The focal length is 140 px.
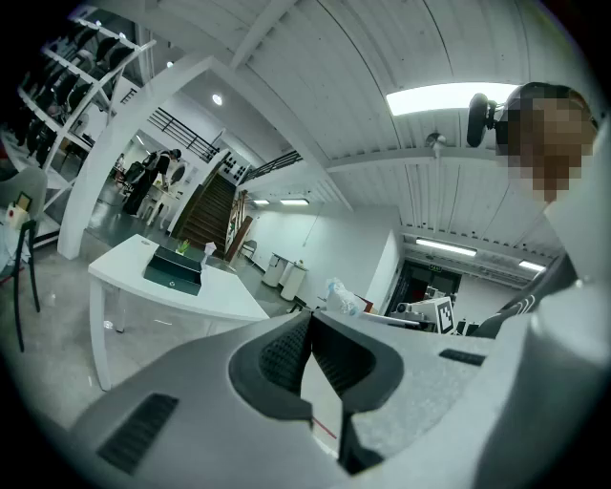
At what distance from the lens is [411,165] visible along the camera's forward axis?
1.533 metres

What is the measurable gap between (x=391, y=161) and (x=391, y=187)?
29.16 inches

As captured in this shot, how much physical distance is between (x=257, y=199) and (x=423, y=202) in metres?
4.876

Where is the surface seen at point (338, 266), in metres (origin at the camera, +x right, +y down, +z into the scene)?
(0.615, 0.482, 2.769)

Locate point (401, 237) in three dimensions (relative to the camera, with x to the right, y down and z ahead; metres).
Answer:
(2.283, -0.123, 3.132)

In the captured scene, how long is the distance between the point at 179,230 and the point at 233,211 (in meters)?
1.940

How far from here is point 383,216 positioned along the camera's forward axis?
260.9cm

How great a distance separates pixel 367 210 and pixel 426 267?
2.963 meters

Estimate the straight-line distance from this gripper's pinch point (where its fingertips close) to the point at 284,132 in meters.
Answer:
2.325

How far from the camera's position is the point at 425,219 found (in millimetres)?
2318

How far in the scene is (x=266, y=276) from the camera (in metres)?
3.310

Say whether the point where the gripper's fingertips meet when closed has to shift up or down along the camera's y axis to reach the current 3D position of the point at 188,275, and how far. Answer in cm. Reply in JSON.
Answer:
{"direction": "down", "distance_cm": 10.5}

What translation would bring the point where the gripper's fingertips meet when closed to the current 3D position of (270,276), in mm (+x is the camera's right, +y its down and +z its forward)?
(-863, 749, 3173)

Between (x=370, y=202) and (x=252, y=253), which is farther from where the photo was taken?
(x=252, y=253)

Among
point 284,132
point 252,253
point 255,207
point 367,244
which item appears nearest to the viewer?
point 284,132

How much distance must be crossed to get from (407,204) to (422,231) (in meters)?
0.864

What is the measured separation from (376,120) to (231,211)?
444.3cm

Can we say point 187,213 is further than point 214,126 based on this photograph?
No

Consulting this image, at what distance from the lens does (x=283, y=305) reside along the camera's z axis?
8.400 feet

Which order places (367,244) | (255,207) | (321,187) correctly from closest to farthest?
(367,244)
(321,187)
(255,207)

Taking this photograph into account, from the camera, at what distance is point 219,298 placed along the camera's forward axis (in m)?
0.614

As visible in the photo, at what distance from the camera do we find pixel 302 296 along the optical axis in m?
2.993

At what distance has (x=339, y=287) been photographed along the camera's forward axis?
0.216 m

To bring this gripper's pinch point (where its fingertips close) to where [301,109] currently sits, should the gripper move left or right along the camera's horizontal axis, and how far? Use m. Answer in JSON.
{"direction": "left", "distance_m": 0.085}

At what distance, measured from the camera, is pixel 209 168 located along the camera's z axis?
2.829 meters

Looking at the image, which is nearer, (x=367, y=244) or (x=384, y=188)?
(x=384, y=188)

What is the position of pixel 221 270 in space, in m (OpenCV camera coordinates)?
(-0.671, 0.222, 1.018)
